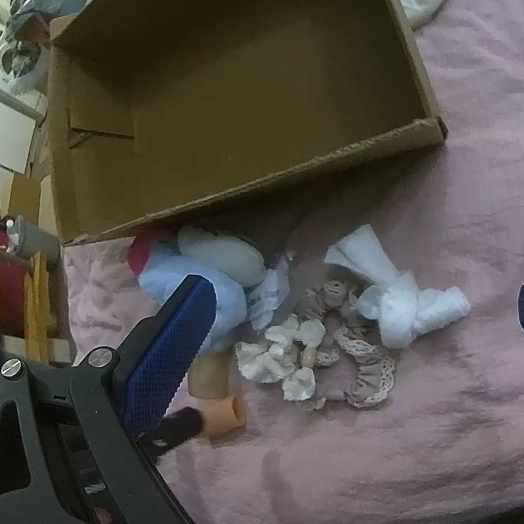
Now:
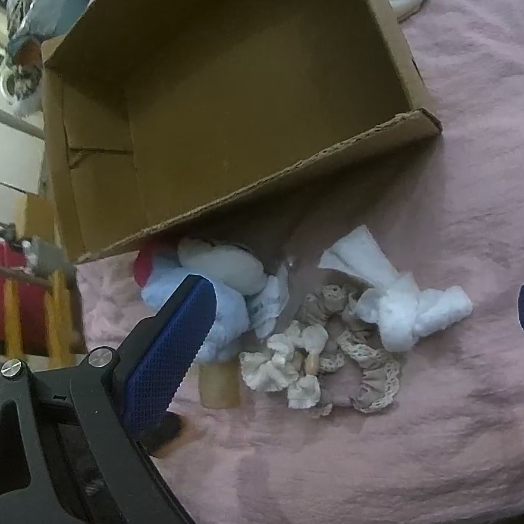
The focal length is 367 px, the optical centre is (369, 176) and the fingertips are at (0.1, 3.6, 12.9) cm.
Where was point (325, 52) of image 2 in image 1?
[338, 54]
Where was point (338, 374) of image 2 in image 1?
[332, 368]
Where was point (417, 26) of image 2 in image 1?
[427, 37]
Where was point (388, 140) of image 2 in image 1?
[402, 143]
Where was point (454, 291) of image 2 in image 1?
[453, 292]
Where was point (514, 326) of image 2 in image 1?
[510, 326]
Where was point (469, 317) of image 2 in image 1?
[466, 317]
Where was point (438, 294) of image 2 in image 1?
[438, 293]
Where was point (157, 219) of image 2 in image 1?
[159, 207]
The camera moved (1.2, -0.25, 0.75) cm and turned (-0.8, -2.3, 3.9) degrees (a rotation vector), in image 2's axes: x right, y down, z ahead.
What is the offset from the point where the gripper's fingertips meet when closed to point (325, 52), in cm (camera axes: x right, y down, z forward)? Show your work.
In image 1: (338, 54)
Lens distortion: small
Corrected for the turn = (338, 54) rotated by (0.8, 2.3, -3.9) degrees = (344, 51)
Disparity in x = 344 - 325 = 19 px
Pixels from centre = 344 - 369 = -25 px
Depth = (focal length * move right - pixels from centre * move ahead) / disparity = (367 * 1.2 - (-25) * 0.75) / 19 = (440.4 - (-18.75)) / 19 = 459.15 / 19 = 24.2 cm
Right of the camera ≈ -3.0 cm
Down from the camera ≈ -8.6 cm
From the fingertips = (right, down, depth) - fingertips = (-3.0, -8.6, 24.2) - (0.1, 3.6, 12.9) = (-3.1, -12.2, 11.3) cm
Between the fingers? no
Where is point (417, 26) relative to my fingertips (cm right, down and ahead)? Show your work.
In image 1: (427, 37)
Lens distortion: small
Corrected for the turn = (427, 37) rotated by (0.8, 2.3, -3.9) degrees = (433, 26)
Disparity in x = 433 - 417 = 16 px
Pixels from centre = 433 - 369 = 64 px
Depth = (focal length * move right - pixels from centre * move ahead) / disparity = (367 * 1.2 - 64 * 0.75) / 16 = (440.4 - 48) / 16 = 392.4 / 16 = 24.5 cm
Right of the camera ≈ 3.5 cm
Down from the camera ≈ -10.7 cm
From the fingertips = (right, down, depth) - fingertips = (3.5, -10.7, 24.5) - (0.1, 3.6, 12.9) = (3.4, -14.3, 11.6) cm
Between the fingers? no
